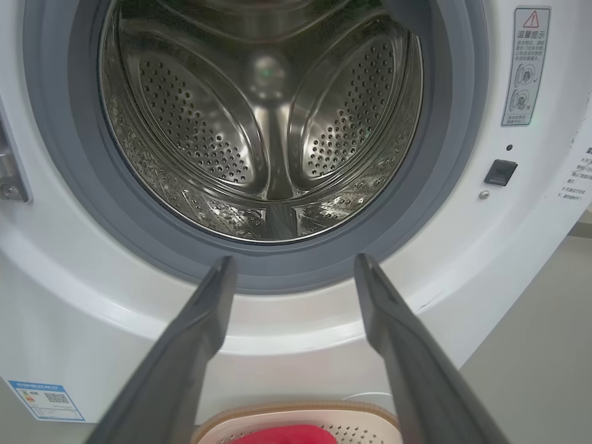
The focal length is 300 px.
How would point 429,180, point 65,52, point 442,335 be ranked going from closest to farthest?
point 65,52 → point 429,180 → point 442,335

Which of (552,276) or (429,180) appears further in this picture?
(552,276)

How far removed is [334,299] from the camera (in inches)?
12.74

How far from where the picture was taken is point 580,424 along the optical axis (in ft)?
1.769

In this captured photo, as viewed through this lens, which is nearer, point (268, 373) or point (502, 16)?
point (502, 16)

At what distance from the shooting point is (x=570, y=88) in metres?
0.205

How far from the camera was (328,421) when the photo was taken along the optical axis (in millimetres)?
376

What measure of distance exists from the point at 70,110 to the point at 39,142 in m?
0.037

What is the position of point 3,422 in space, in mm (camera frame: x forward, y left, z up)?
(405, 418, -288)

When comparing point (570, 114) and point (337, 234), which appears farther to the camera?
point (337, 234)

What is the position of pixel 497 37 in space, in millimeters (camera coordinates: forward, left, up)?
(191, -135, 123)

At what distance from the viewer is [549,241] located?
0.900 feet

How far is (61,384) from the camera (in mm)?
352

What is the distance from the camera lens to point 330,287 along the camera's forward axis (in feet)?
1.031

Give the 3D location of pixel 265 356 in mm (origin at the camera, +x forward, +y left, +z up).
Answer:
(337, 33, -150)

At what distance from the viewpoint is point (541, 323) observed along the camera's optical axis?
0.756m

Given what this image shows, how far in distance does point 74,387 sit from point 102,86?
35.3cm

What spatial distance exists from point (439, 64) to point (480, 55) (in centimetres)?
2.6

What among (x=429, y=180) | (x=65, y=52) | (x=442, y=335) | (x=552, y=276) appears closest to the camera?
(x=65, y=52)

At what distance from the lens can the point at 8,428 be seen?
401mm

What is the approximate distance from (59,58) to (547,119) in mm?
345

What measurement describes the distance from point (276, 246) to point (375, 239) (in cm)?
11.4

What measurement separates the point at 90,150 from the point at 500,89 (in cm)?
30.8
